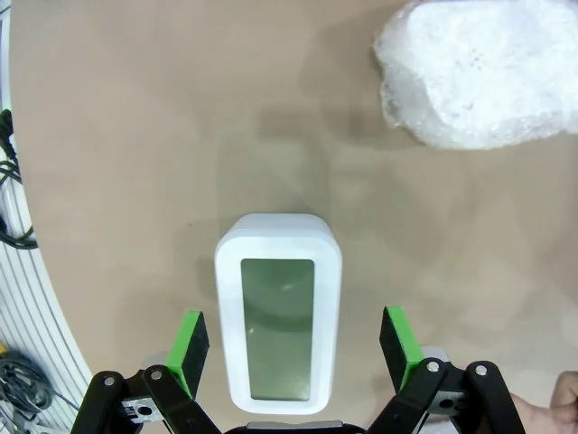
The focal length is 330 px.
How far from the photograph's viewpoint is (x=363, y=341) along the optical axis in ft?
0.805

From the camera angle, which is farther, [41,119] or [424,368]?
[41,119]

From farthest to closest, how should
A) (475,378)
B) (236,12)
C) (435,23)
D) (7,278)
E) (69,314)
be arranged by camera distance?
(7,278) > (69,314) > (236,12) > (435,23) > (475,378)

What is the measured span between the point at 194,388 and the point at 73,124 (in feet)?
0.674

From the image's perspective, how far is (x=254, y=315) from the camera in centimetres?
18.6

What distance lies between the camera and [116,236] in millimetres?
224

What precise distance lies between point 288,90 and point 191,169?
3.20 inches

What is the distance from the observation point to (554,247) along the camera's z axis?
22.2cm

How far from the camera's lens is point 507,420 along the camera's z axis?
65 mm

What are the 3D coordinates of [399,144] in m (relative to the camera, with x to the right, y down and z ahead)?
(0.072, -0.052, 0.203)

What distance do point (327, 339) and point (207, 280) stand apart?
0.097 meters

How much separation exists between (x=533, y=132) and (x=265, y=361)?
0.213 meters

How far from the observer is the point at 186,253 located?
226 mm

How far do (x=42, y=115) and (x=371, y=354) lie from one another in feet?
1.077

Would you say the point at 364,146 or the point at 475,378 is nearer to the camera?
the point at 475,378

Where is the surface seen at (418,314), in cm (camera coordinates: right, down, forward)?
(10.0, 7.0, 23.8)

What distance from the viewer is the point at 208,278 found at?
0.231 metres

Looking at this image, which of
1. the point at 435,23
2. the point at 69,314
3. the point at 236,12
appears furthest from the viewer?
the point at 69,314

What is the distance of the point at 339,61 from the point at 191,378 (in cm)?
19.0

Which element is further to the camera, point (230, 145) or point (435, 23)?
point (230, 145)

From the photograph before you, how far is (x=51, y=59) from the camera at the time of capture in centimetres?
18.5

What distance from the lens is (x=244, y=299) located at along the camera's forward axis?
18.3 cm

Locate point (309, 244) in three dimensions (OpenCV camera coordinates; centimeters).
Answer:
(1.0, 1.0, 17.3)
